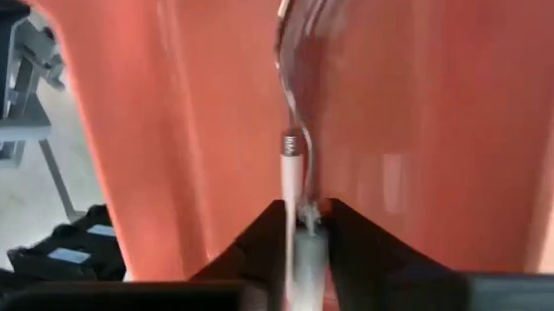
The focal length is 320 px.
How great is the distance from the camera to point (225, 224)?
0.579ft

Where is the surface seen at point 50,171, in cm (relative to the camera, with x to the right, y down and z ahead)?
(-107.1, 7.5, 150.1)

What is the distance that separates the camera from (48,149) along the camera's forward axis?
1.443m

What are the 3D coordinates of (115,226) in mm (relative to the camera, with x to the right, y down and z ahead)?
(-69, 30, 137)

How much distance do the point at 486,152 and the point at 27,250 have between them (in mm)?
396

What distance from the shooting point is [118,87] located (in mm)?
130

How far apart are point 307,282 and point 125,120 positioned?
0.098 m

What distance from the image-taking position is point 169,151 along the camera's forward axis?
157 millimetres

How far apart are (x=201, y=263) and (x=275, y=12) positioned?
0.133 m

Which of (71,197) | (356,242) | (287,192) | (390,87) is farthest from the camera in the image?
(71,197)

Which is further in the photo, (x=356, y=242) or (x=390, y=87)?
(x=390, y=87)

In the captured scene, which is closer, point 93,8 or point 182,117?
point 93,8

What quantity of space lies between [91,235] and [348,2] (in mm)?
334

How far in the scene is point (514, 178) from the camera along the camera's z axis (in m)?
0.126

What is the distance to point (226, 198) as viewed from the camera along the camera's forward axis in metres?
0.171

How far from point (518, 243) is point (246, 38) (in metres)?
0.144

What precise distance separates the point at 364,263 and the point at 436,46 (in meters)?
0.091

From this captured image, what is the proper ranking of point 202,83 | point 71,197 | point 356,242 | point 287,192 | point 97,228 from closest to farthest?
point 356,242 < point 287,192 < point 202,83 < point 97,228 < point 71,197

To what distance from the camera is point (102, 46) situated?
0.123 meters

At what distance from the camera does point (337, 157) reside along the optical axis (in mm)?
143

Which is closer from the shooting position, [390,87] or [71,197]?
[390,87]

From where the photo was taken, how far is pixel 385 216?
145 millimetres

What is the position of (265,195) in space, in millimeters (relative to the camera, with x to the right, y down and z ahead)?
(-6, 20, 164)
